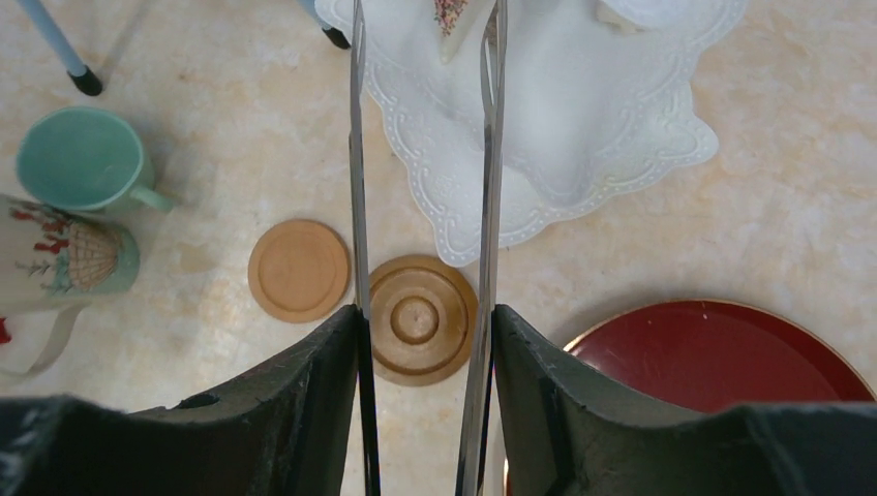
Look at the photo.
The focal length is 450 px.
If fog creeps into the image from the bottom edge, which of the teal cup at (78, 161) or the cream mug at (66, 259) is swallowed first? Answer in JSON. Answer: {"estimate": "the cream mug"}
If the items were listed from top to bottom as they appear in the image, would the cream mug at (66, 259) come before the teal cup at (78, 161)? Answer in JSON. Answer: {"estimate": "no"}
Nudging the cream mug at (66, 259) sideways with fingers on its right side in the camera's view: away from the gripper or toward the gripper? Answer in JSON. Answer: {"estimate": "away from the gripper"}
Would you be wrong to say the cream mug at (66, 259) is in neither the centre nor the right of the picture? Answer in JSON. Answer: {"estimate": "no"}
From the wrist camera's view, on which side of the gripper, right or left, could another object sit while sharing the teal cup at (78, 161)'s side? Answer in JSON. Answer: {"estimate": "left"}
